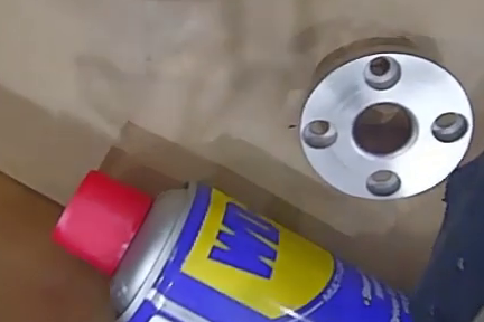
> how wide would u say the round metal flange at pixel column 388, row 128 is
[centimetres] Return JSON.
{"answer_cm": 6.3}
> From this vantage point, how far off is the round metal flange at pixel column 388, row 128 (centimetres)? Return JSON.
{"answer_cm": 20.3}
